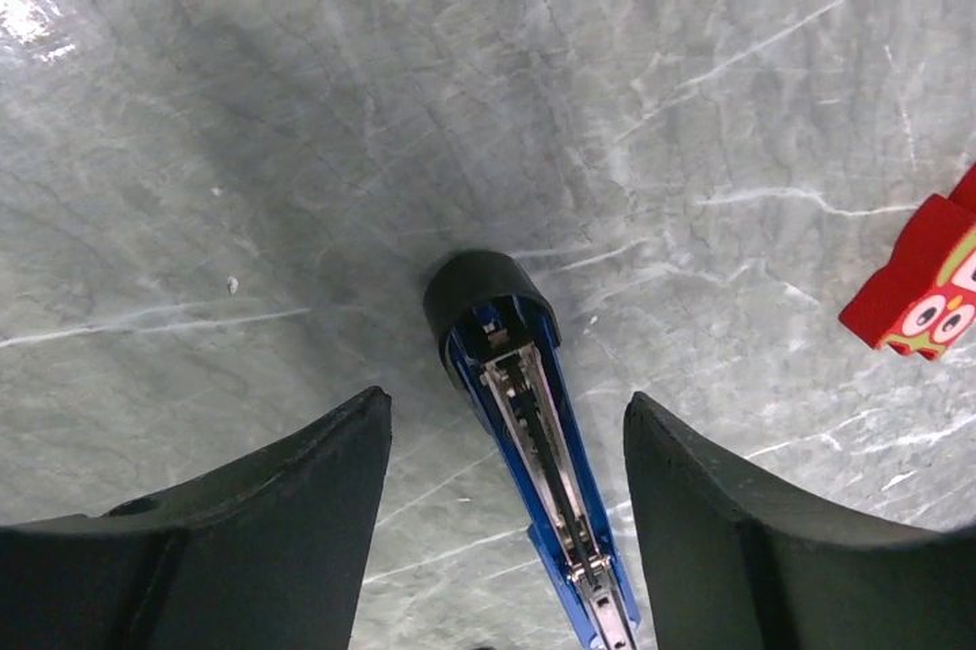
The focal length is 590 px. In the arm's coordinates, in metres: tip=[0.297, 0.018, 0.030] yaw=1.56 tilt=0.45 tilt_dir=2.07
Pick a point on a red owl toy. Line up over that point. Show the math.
Red owl toy: pixel (968, 249)
Going straight down, the gripper lands at: (506, 397)
Offset right in the picture ≈ 0.163 m
Offset up in the picture ≈ 0.008 m
Picture right, in the arm's axes = (cos(yaw), sin(yaw)) = (cos(1.56), sin(1.56)) = (0.011, 1.000)
Picture up, in the arm's axes = (-sin(yaw), cos(yaw)) = (-1.000, 0.011)
Move = offset right × picture right + offset up × picture up = 0.163 × (0.011, 1.000) + 0.008 × (-1.000, 0.011) = (-0.006, 0.163) m
Goal = tip + move = (0.297, 0.018) + (-0.006, 0.163) = (0.291, 0.181) m
Length of the move = √((-0.006)² + 0.163²) = 0.163 m
Lined up to begin with (within 0.02 m)? 0.163 ≥ 0.02, so no
